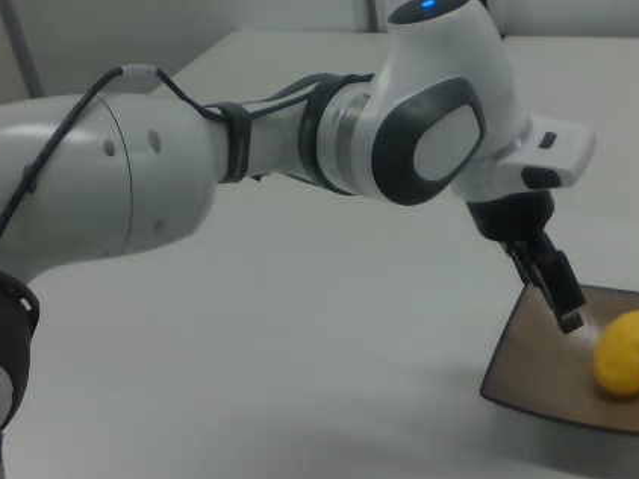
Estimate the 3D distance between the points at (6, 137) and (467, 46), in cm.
37.0
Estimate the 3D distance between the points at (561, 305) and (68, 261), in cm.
45.9
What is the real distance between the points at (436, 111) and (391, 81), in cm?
4.4
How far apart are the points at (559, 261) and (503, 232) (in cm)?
5.5
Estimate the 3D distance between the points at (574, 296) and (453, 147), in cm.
21.3
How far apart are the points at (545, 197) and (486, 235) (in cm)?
6.3
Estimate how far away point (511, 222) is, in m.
0.82
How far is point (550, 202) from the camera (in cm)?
83.5
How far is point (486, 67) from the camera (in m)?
0.74
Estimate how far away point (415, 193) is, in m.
0.72
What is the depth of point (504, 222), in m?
0.82
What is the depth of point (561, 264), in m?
0.81
